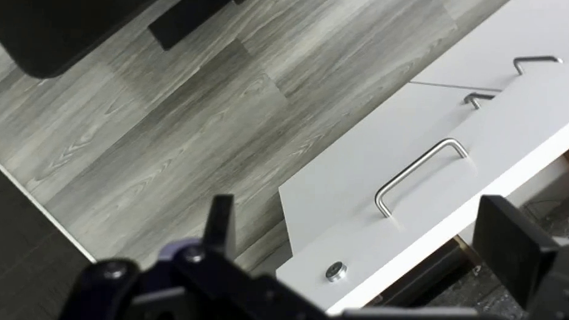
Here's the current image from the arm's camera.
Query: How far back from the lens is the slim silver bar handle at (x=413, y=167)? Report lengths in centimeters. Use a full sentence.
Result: Relative to the camera, the slim silver bar handle at (x=413, y=167) sits at a depth of 48.5 cm.
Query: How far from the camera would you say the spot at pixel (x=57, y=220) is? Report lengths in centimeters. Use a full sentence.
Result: Seen from the camera, the spot at pixel (x=57, y=220) lies at a depth of 117.1 cm.
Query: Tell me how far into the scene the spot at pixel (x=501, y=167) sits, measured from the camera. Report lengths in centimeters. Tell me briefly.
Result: The spot at pixel (x=501, y=167) sits 41.8 cm from the camera.
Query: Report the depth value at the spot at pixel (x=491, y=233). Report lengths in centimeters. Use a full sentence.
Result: The estimated depth of the spot at pixel (x=491, y=233) from the camera is 15.1 cm.
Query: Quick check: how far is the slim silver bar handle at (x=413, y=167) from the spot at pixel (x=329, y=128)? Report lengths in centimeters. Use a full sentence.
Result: Measured in 3D, the distance from the slim silver bar handle at (x=413, y=167) to the spot at pixel (x=329, y=128) is 70.3 cm.
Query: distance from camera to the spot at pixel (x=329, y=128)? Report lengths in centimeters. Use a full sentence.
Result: The spot at pixel (x=329, y=128) has a depth from the camera of 118.1 cm.
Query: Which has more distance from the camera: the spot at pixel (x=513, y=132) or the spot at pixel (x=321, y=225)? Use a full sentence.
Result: Of the spot at pixel (x=321, y=225) and the spot at pixel (x=513, y=132), the one sitting further away is the spot at pixel (x=321, y=225).
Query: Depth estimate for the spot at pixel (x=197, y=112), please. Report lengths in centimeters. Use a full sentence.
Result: From where the picture was taken, the spot at pixel (x=197, y=112) is about 114.6 cm away.
